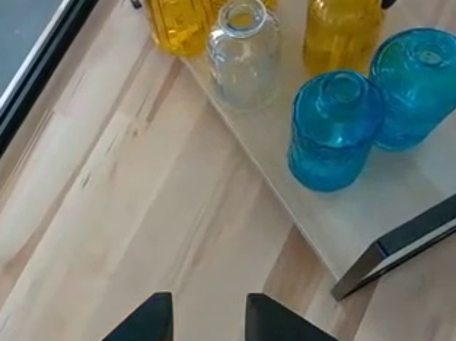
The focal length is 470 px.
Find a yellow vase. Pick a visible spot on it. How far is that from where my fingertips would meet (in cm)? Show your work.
Where the fingertips would meet: pixel (215, 315), depth ≈ 11.0 cm
Yellow vase: pixel (346, 10), depth ≈ 35.9 cm
Forward = object depth − fingertip depth = 35.9 − 11.0 = 24.9 cm
Right of the fingertips ≈ 12.3 cm
Down from the fingertips ≈ -18.9 cm
Distance = √(forward² + right² + down²) = √(24.9² + 12.3² + (-18.9)²) = 33.6 cm
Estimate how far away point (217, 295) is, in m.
0.436
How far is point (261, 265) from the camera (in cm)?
43.6
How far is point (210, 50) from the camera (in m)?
0.382
